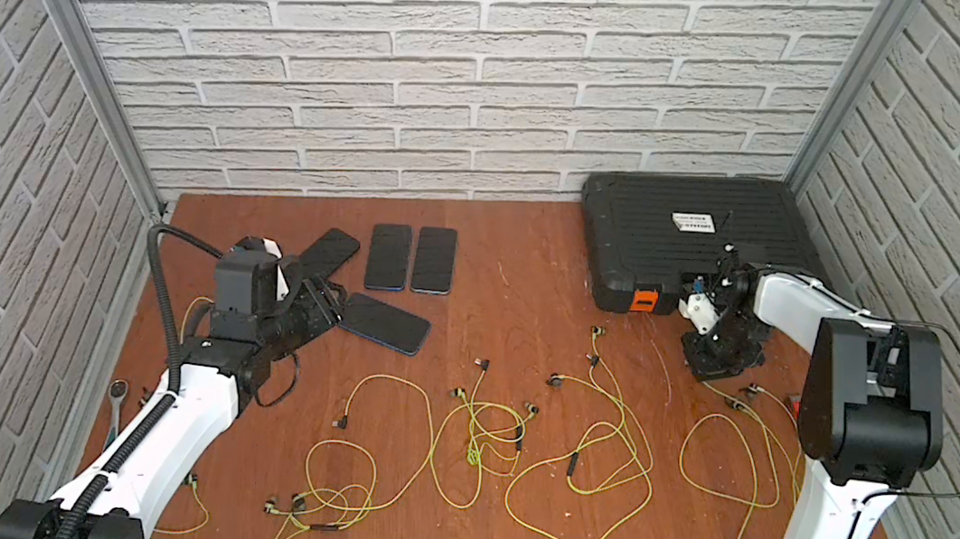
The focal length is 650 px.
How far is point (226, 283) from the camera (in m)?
0.656
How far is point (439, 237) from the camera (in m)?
1.192
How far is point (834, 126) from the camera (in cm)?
108.5
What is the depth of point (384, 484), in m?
0.902
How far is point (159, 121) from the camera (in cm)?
112.3
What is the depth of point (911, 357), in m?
0.560
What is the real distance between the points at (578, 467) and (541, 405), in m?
0.103
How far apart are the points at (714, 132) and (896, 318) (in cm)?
41.2
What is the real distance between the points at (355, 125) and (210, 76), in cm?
24.7
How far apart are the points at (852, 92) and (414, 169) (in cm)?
72.5
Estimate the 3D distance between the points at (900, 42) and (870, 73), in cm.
5.9
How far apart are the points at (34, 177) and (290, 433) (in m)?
0.503
